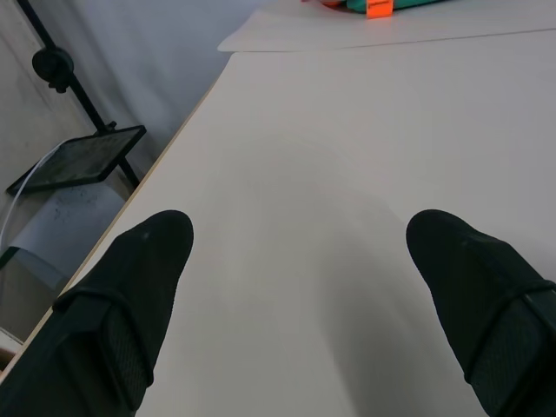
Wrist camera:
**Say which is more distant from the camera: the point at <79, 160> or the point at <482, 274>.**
point at <79, 160>

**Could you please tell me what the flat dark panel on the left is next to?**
The flat dark panel is next to the white table, beyond its left edge.

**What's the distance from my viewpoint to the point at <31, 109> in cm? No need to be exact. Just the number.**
84

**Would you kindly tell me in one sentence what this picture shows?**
It shows a close view over a mostly empty white tabletop between two dark gripper fingers, with a flat dark panel on a pole at the left and a partly visible green and orange item at the top.

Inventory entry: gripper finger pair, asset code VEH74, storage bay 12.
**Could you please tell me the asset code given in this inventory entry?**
The asset code is VEH74.

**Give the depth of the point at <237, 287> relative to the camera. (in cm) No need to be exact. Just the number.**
16

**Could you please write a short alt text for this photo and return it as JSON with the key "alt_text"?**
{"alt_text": "Two dark gripper fingers over a mostly bare white table, with a dark screen-like panel on a pole to the left"}

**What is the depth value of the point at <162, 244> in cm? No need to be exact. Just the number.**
8

